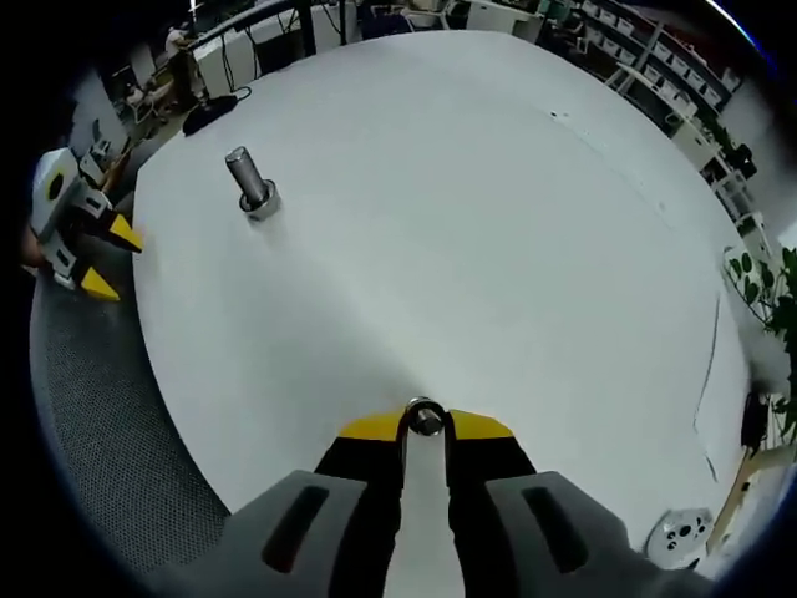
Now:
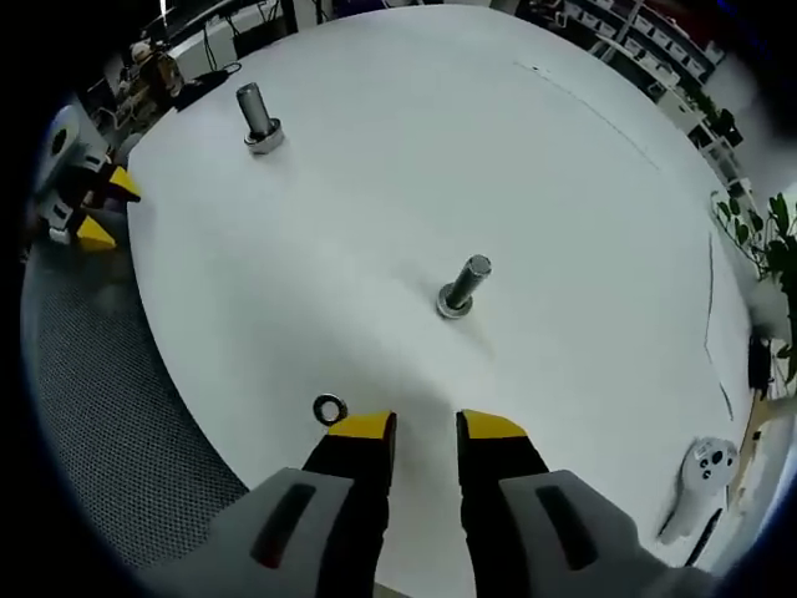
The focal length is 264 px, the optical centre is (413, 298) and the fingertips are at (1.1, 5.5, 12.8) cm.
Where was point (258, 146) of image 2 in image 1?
[252, 213]
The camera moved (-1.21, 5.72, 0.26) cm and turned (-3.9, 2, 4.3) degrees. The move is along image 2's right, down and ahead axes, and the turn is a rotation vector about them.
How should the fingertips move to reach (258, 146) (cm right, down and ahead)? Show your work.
Same point in image 1: (252, 213)
Lens distortion: too large to triangulate
Depth ≈ 17.1 cm
Right of the camera ≈ -13.4 cm
Down from the camera ≈ -13.2 cm
Offset = (right, down, depth) − fingertips = (-13.4, -13.2, 17.1) − (1.1, 5.5, 12.8) = (-14.5, -18.7, 4.3) cm
Between the fingers? no
